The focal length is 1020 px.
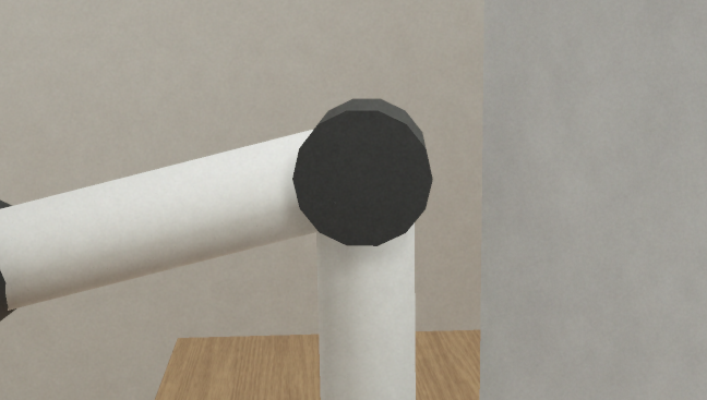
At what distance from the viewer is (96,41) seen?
9.148 ft

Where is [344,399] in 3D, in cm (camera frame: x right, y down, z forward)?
(-0.7, 15.3, 77.9)

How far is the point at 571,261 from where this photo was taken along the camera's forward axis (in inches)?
23.57

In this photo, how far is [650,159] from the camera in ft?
1.69

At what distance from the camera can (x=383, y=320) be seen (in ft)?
2.51

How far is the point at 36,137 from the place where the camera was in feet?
8.87

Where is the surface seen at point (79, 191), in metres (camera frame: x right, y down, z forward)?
(-0.208, -0.007, 0.769)

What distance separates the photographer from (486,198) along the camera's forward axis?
0.71 meters

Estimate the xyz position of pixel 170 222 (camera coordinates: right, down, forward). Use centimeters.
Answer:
(-13.4, 1.7, 74.3)

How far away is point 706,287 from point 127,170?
8.386 ft

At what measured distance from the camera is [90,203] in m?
0.75

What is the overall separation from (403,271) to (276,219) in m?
0.10

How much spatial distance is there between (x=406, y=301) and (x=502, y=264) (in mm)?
111

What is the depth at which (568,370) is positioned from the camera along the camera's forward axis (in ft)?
2.00

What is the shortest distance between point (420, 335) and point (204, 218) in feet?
3.19

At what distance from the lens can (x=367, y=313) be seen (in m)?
0.76
